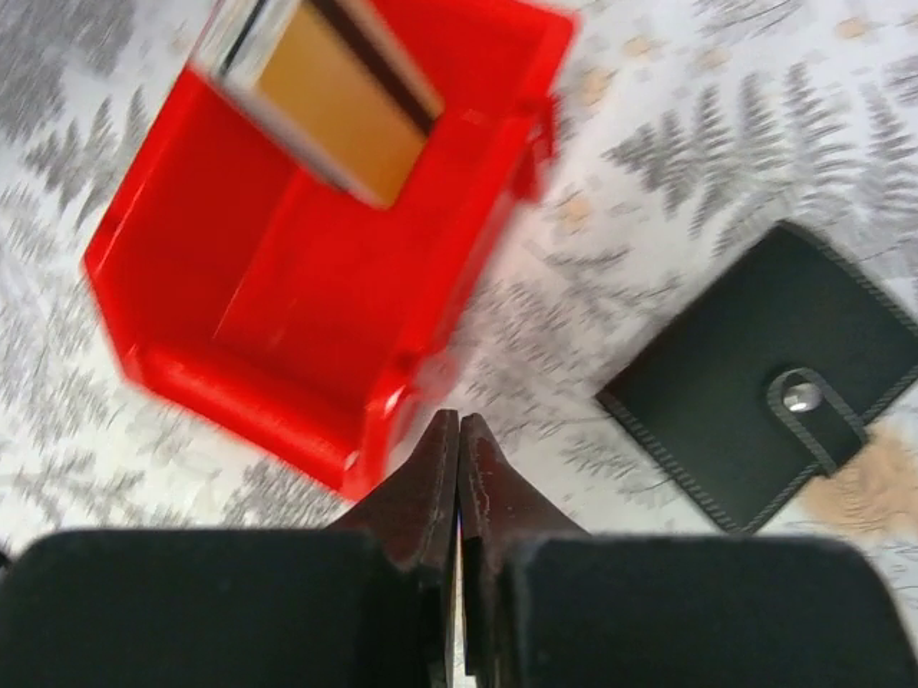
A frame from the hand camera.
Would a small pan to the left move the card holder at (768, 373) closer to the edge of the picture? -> Yes.
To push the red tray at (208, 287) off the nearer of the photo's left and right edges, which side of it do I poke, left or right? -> Right.
